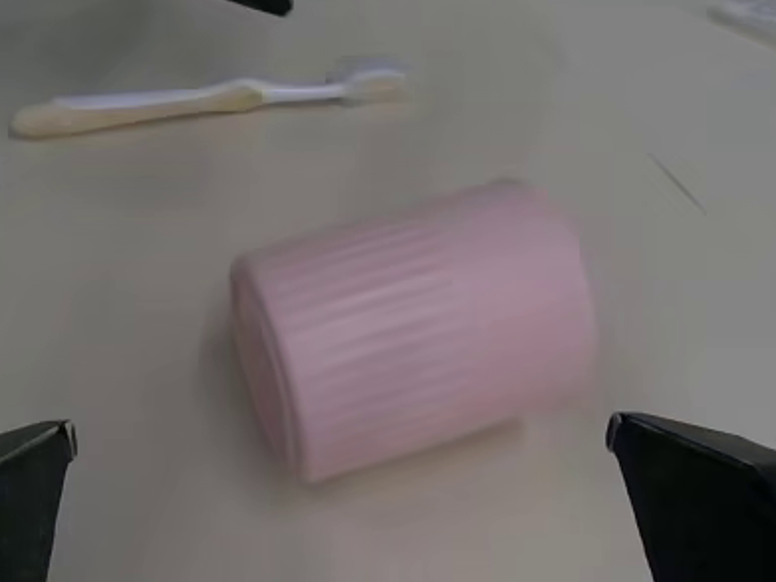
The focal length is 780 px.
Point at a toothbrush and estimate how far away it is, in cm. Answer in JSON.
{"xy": [362, 82], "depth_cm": 36.0}
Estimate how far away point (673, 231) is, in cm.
32.8
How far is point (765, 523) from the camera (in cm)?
6.9
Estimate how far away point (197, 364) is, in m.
0.276
